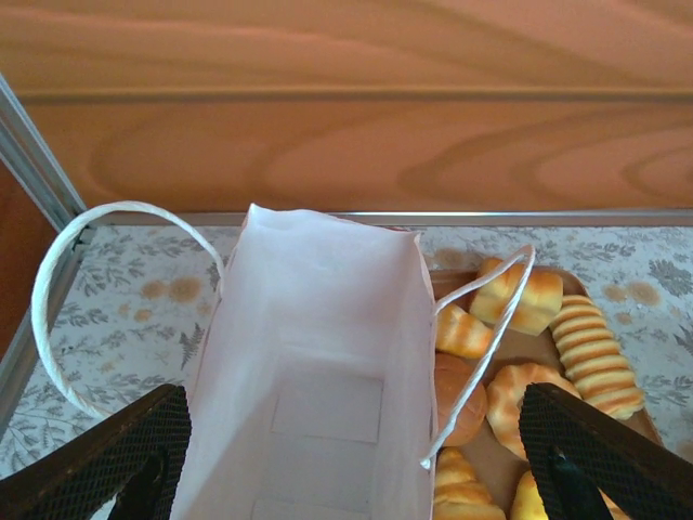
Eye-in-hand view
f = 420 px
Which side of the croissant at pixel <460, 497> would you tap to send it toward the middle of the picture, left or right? right
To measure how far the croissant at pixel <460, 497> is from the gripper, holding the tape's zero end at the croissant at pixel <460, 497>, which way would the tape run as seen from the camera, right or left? left
